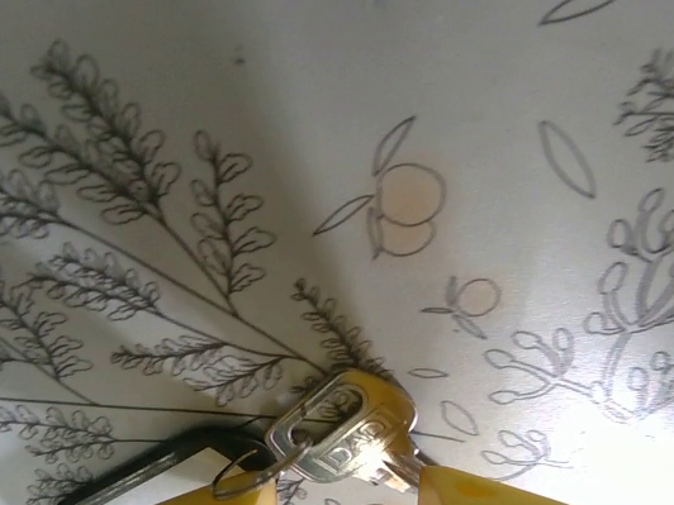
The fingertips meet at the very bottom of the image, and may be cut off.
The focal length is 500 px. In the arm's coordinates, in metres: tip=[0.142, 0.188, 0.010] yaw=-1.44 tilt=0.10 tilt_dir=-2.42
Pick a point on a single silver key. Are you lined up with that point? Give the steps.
Single silver key: at (345, 428)
Going straight down, the gripper lands at: (347, 483)
Gap right in the picture ≈ 0.000 m
Gap up in the picture ≈ 0.017 m
Picture right, in the arm's axes = (cos(yaw), sin(yaw)) = (cos(-1.44), sin(-1.44)) = (0.130, -0.991)
Picture up, in the arm's axes = (-sin(yaw), cos(yaw)) = (0.991, 0.130)
Move = gap right · picture right + gap up · picture up = 0.000 · (0.130, -0.991) + 0.017 · (0.991, 0.130) = (0.017, 0.002) m
Goal = tip + move = (0.142, 0.188) + (0.017, 0.002) = (0.159, 0.190) m
Distance to move = √(0.017² + 0.002²) = 0.017 m
Lined up (within 0.02 m)? 0.017 < 0.02, so yes
